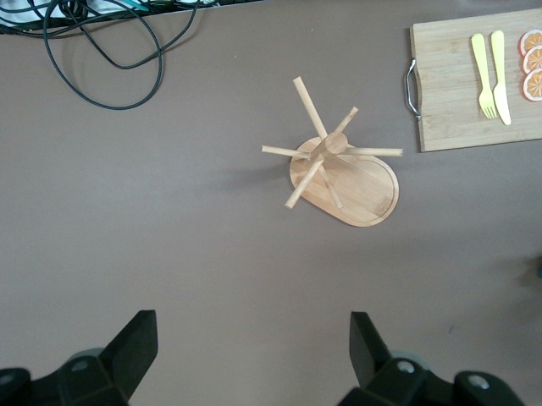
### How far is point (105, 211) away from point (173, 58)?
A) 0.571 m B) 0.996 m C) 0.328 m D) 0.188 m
C) 0.328 m

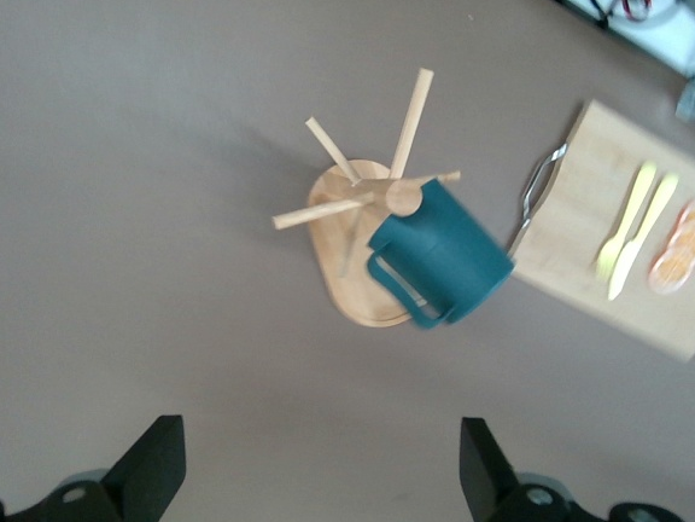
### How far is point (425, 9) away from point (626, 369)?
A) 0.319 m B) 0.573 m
B) 0.573 m

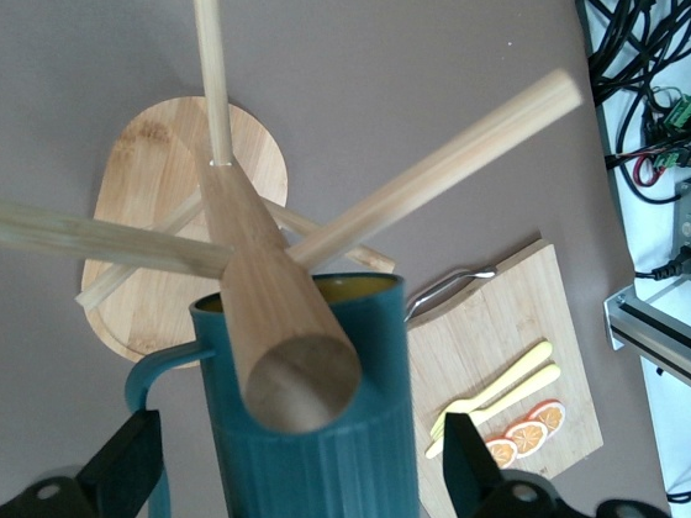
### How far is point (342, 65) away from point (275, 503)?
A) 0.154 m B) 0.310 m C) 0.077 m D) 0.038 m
B) 0.310 m

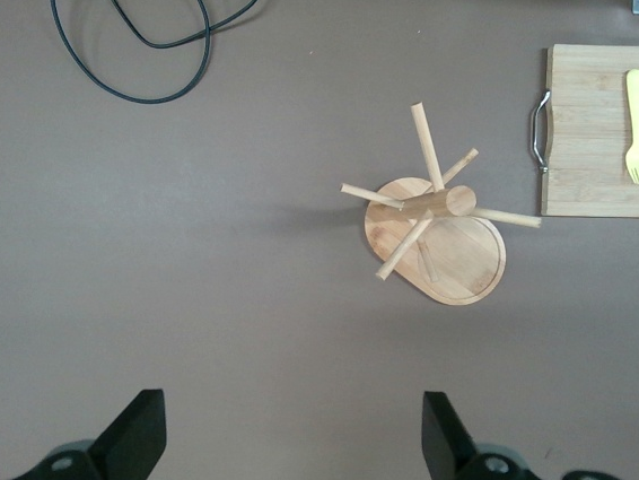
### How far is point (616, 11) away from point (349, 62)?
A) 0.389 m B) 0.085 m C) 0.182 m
A) 0.389 m

